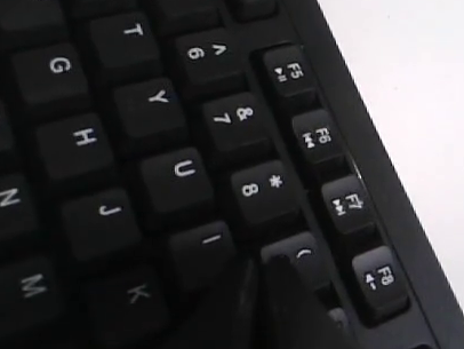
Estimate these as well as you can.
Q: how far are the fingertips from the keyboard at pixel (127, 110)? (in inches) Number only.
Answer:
2.3
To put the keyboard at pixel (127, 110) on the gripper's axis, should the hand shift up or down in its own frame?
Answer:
up
